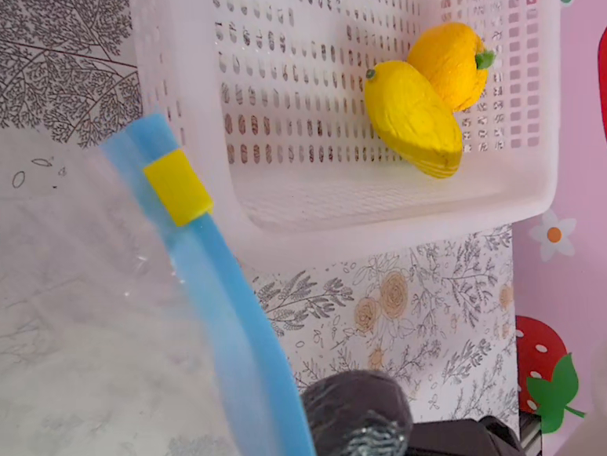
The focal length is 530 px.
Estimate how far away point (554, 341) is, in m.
0.694
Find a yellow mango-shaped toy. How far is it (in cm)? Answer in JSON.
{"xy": [410, 118], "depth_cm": 37.3}
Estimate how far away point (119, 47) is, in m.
0.262
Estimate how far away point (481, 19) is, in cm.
45.0
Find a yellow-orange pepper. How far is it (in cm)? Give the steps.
Pixel: (452, 57)
Edges: (428, 30), (481, 94)
Span in the image = sqrt((481 - 428)**2 + (94 - 30)**2) = 83 px
True span ~ 6.2 cm
Depth = focal length * true span / span in the image = 530 * 6.2 / 83 = 39.6 cm
